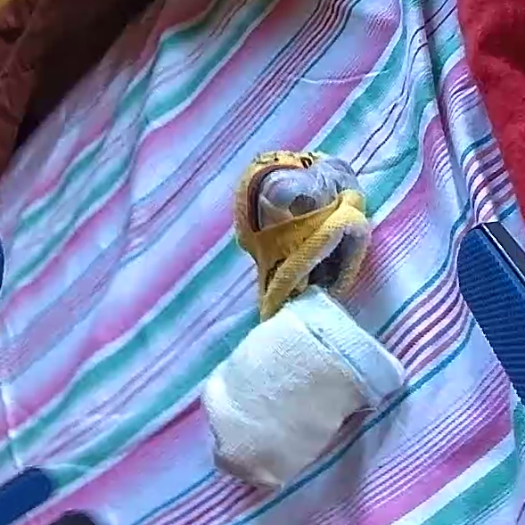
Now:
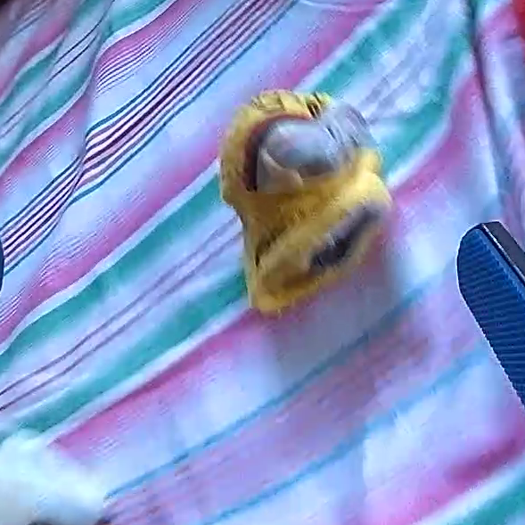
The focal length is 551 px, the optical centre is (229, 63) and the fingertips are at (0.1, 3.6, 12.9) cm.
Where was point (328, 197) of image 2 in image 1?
[315, 227]
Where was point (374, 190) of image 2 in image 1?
[354, 219]
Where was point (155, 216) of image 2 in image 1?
[189, 272]
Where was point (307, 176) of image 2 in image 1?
[295, 212]
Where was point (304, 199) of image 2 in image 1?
[295, 230]
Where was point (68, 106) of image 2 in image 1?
[113, 190]
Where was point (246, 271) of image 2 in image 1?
[259, 301]
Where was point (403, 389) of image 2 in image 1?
[394, 388]
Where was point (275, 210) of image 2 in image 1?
[274, 244]
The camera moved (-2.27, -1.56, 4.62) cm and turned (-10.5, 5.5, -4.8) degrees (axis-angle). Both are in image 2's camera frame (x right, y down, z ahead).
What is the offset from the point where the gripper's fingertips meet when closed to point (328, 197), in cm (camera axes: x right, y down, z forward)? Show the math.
Same point in image 1: (315, 227)
Lens distortion: small
Without the rotation = (315, 227) rotated by (10.5, -5.5, 4.8) degrees = (250, 125)
Parallax in x = 250 - 328 = -78 px
Pixels from centre = 250 - 229 = 21 px
Depth = (focal length * move right - pixels from centre * move ahead) / parallax = (551 * (-2.27) - 21 * 4.62) / (-78) = (-1250.77 - 97.02) / (-78) = -1347.79 / (-78) = 17.3 cm
Right of the camera ≈ 3.2 cm
Down from the camera ≈ 4.4 cm
From the fingertips = (right, down, depth) - fingertips = (3.2, 4.4, 17.3) - (0.1, 3.6, 12.9) = (3.1, 0.8, 4.4) cm
Would the fingertips close on that exact spot? no
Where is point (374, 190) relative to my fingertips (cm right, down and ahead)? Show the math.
Same point in image 1: (354, 219)
Lens distortion: small
Without the rotation = (354, 219) rotated by (10.5, -5.5, 4.8) degrees = (287, 120)
Parallax in x = 287 - 374 = -87 px
Pixels from centre = 287 - 229 = 58 px
Depth = (focal length * move right - pixels from centre * move ahead) / parallax = (551 * (-2.27) - 58 * 4.62) / (-87) = (-1250.77 - 267.96) / (-87) = -1518.73 / (-87) = 17.5 cm
Right of the camera ≈ 4.8 cm
Down from the camera ≈ 4.2 cm
From the fingertips = (right, down, depth) - fingertips = (4.8, 4.2, 17.5) - (0.1, 3.6, 12.9) = (4.7, 0.6, 4.6) cm
Would the fingertips close on that exact spot? no
